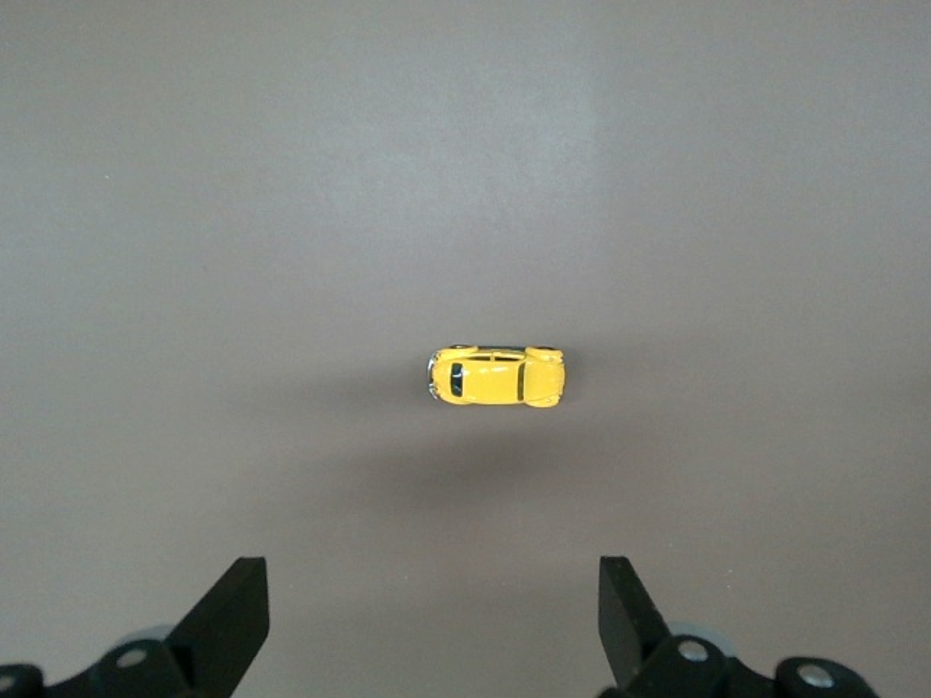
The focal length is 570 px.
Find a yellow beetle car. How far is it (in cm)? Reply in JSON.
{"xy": [467, 374], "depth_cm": 43.5}
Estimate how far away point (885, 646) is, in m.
0.512
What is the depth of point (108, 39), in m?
0.420
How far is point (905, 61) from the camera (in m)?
0.428
